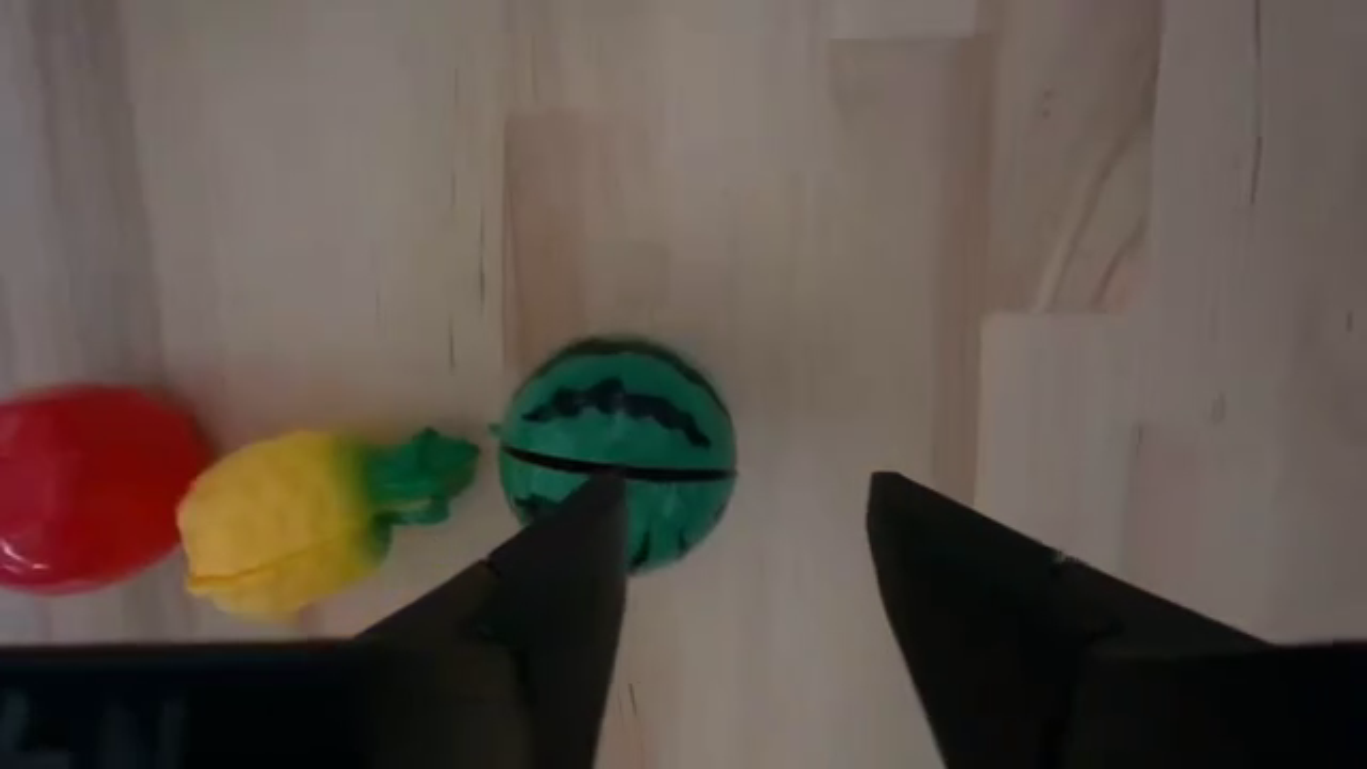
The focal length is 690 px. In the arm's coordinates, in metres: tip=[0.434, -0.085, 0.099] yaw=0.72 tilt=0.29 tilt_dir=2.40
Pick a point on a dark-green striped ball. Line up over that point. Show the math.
Dark-green striped ball: at (618, 451)
Where the gripper would land: (740, 457)
Error right in the image ~ -0.026 m
Error up in the image ~ 0.004 m
Image right, in the arm's axes = (cos(yaw), sin(yaw)) = (cos(0.72), sin(0.72)) = (0.752, 0.659)
Image up, in the arm's axes = (-sin(yaw), cos(yaw)) = (-0.659, 0.752)
Move = error right * image right + error up * image up = -0.026 * (0.752, 0.659) + 0.004 * (-0.659, 0.752) = (-0.022, -0.014) m
Target = tip + move = (0.434, -0.085) + (-0.022, -0.014) = (0.412, -0.099) m
Length of the move = sqrt((-0.022)**2 + (-0.014)**2) = 0.026 m
Lined up to begin with (within 0.02 m)? 0.026 >= 0.02, so no
